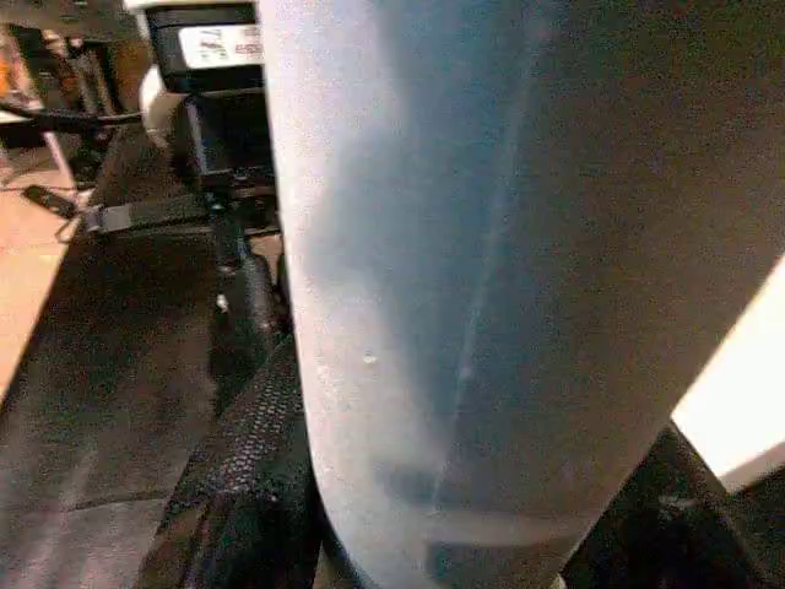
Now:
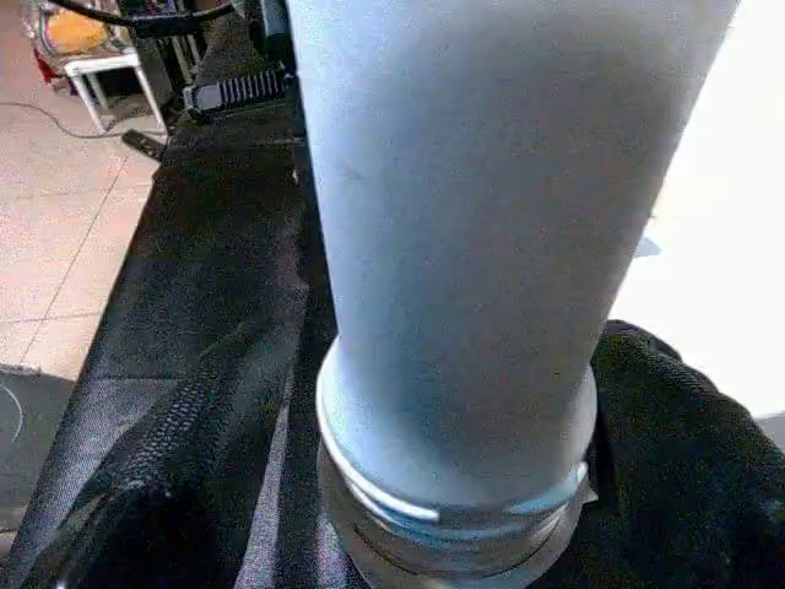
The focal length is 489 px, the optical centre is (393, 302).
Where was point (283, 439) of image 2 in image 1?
hidden
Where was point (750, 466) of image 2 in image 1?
on the gripper
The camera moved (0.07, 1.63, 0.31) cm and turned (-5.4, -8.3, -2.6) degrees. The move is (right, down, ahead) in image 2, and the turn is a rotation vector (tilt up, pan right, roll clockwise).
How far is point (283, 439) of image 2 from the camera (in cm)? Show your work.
Match in image 1: hidden, so can't triangulate
Depth ~ 16.6 cm
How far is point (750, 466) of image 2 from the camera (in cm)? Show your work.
Match in image 1: it moves with the camera, so can't triangulate
Depth ~ 5.9 cm
